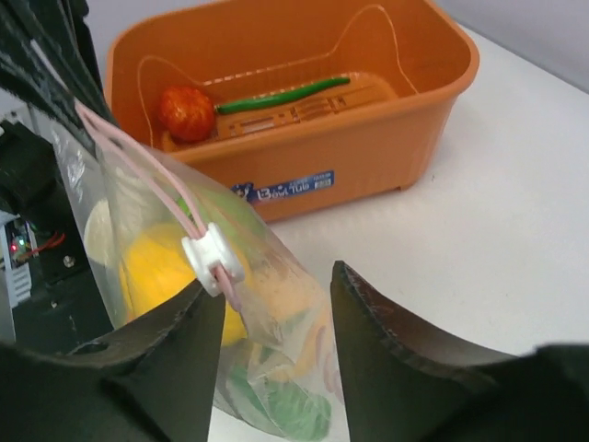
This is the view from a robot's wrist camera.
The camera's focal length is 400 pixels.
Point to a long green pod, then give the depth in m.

(282, 95), 0.611 metres

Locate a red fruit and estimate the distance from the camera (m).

(188, 112), 0.534 metres

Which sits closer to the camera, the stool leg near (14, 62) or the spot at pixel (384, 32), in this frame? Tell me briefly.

This photo doesn't show any stool leg.

